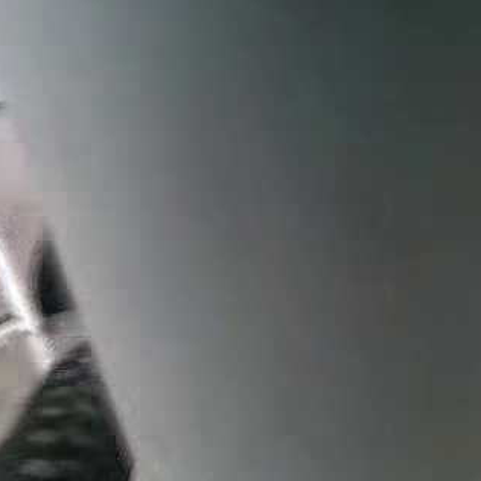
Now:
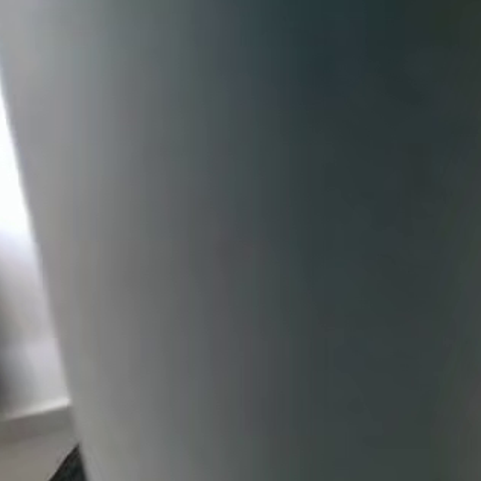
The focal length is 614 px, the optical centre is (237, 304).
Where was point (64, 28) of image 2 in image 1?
out of view
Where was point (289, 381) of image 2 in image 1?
out of view
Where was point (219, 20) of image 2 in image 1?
out of view
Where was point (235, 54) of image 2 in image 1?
out of view
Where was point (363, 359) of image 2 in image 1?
out of view
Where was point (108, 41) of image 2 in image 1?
out of view
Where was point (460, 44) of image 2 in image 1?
out of view
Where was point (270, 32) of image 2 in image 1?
out of view
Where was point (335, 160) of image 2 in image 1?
out of view
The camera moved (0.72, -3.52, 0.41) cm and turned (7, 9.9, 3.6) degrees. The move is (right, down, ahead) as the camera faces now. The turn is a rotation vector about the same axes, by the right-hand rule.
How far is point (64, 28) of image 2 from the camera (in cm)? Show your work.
Same point in image 1: out of view, so can't triangulate
Depth ≈ 4.8 cm
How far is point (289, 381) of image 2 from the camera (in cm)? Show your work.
Same point in image 1: out of view, so can't triangulate
Depth ≈ 5.0 cm
